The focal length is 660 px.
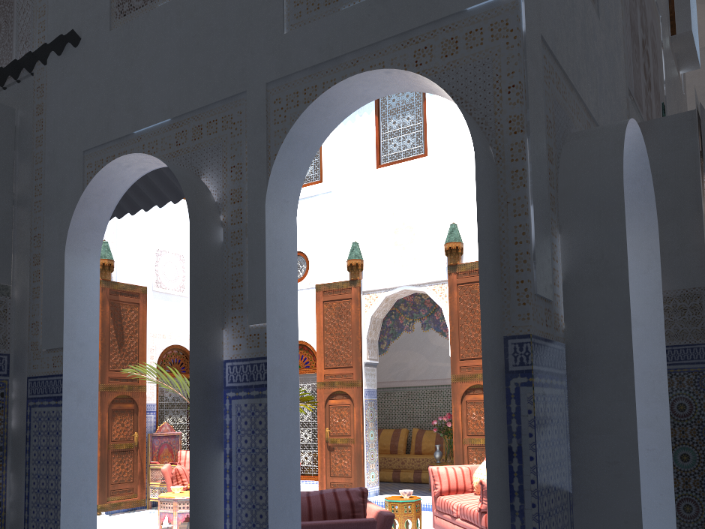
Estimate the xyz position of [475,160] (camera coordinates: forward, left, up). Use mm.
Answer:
(1617, -295, 245)

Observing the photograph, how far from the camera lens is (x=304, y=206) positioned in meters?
8.12

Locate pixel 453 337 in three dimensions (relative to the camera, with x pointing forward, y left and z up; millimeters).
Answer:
(6650, -1029, -740)

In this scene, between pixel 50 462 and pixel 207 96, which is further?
pixel 50 462

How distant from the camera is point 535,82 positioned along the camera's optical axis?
184 centimetres

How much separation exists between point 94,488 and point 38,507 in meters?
0.38

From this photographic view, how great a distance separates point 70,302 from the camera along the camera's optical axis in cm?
244

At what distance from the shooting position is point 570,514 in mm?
1721

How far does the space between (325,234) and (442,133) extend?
1760 millimetres

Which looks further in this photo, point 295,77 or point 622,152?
point 295,77

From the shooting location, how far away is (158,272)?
7966 millimetres

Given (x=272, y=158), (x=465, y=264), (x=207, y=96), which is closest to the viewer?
(x=272, y=158)

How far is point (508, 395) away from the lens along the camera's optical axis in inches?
63.1

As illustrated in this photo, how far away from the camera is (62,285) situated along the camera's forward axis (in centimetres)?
268

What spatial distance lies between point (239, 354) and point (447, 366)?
7365 millimetres

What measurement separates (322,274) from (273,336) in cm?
590

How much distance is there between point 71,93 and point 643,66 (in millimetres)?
2932

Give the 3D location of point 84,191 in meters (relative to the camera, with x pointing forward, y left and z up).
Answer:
(2.46, 0.97, 0.26)

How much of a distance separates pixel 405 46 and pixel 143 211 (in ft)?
21.4

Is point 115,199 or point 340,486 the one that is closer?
point 115,199

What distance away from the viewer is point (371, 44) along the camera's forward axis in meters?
2.03

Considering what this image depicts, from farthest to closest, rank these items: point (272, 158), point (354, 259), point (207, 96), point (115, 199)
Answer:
point (354, 259) > point (115, 199) > point (207, 96) > point (272, 158)

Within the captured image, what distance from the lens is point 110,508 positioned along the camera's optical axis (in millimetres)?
6732
